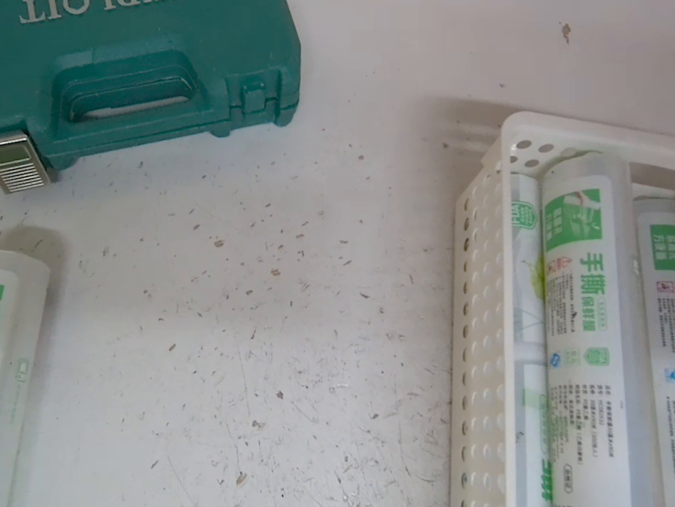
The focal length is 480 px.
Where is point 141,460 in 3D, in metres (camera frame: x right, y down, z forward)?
(-0.123, 0.121, 0.276)

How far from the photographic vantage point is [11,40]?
294 mm

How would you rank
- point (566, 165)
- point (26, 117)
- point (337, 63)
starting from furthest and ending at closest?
1. point (337, 63)
2. point (566, 165)
3. point (26, 117)

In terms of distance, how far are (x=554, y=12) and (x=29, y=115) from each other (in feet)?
1.48

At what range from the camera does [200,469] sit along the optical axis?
28.3cm

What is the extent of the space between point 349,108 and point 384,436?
237mm

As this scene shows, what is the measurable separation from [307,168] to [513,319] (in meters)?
0.17

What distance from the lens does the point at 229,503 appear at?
281 millimetres

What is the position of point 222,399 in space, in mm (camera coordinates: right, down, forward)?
(-77, 90, 302)

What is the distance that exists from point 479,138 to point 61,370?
14.01 inches

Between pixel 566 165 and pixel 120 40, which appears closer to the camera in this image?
pixel 120 40

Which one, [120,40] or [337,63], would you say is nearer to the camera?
[120,40]

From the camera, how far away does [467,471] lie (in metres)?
0.30

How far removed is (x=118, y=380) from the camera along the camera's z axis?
28.9 cm

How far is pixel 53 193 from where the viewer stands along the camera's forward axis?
0.32 metres

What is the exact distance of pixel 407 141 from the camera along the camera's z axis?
15.99 inches

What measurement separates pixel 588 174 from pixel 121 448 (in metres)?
0.33

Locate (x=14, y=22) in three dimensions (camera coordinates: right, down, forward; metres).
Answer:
(-0.213, -0.143, 0.299)

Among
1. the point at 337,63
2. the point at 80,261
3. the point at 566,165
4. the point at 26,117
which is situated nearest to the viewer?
the point at 26,117

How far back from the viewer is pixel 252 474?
29.0cm

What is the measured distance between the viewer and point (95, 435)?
27.4 cm

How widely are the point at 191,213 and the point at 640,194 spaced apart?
310 mm

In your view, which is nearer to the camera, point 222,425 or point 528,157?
point 222,425
